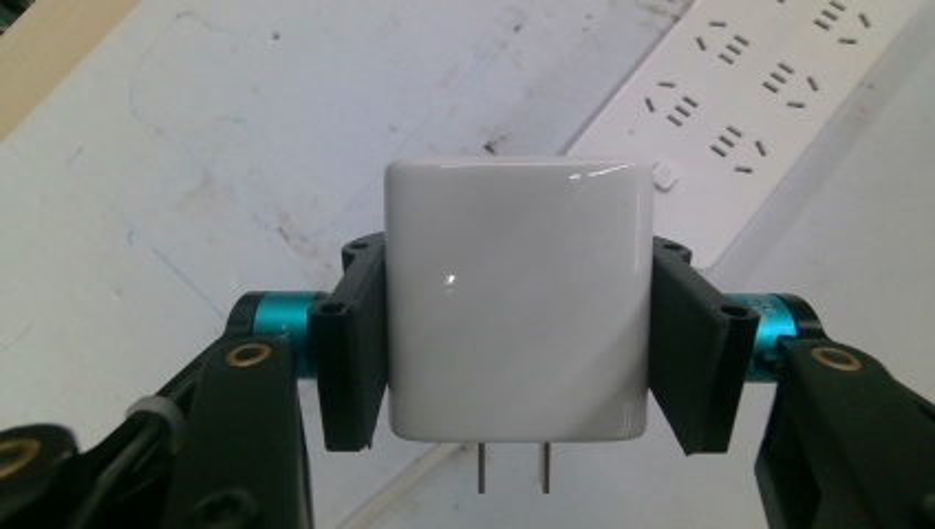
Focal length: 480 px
The real-world width of the white plug-in charger at column 521, row 234 is close to 4.8 cm.
Looking at the power strip at column 735, row 93 and the white plug-in charger at column 521, row 234, the camera sits closer to the white plug-in charger.
